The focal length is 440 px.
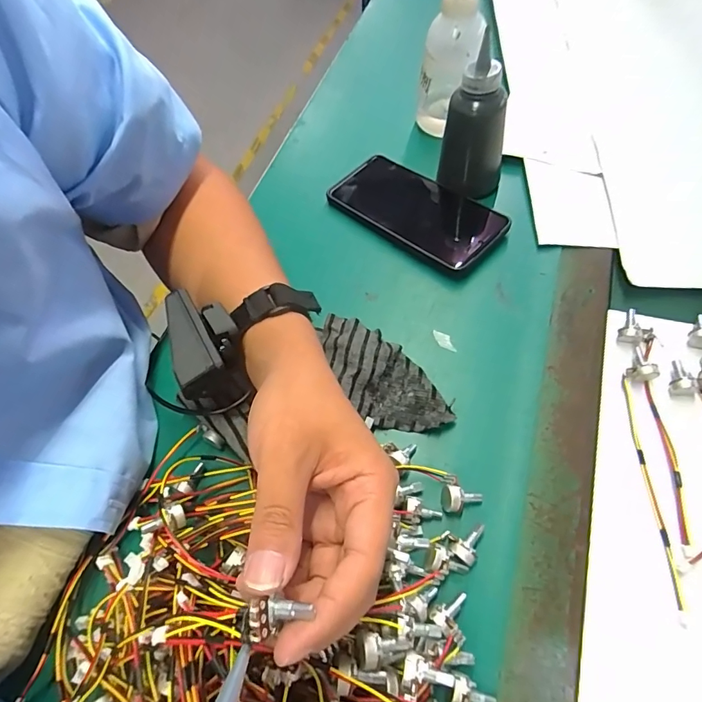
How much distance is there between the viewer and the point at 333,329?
0.343 meters

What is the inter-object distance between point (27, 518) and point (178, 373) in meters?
0.112

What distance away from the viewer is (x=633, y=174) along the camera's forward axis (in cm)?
102.0

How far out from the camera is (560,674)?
0.239m

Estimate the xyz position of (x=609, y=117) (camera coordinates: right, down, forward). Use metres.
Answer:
(0.552, -0.500, 0.956)

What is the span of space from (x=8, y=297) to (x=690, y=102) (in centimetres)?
113.9

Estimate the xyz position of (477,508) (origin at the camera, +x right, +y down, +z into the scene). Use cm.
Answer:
(8.2, 10.3, 28.6)

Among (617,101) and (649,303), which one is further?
(617,101)

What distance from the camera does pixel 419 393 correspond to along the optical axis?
0.322 m

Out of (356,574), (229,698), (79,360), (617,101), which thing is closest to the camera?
(229,698)

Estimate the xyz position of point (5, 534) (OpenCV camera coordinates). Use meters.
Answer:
(-0.199, 0.105, 0.246)

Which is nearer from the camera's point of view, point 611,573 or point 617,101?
point 611,573

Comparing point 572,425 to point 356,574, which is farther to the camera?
point 572,425

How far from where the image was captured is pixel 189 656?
0.704ft

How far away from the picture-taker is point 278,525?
0.186 meters

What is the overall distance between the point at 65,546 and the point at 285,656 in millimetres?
173

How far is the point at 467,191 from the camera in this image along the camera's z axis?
43.0 cm

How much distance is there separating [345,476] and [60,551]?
0.182m

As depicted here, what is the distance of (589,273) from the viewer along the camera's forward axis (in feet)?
1.210

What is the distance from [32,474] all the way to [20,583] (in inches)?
2.36

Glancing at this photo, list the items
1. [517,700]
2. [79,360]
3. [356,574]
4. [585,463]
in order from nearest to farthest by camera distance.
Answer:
[356,574] → [517,700] → [79,360] → [585,463]

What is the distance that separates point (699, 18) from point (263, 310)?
0.934 metres

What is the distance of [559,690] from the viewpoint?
236 mm
